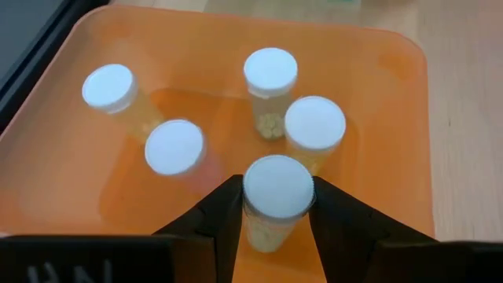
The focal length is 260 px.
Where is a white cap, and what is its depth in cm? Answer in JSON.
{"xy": [111, 86], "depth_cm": 12.4}
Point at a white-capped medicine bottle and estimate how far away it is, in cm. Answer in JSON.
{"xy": [278, 185], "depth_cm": 8.9}
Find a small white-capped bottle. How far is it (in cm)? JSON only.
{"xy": [271, 63], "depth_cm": 12.5}
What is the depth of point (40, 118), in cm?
12.2
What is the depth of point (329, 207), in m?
0.079
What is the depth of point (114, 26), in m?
0.148
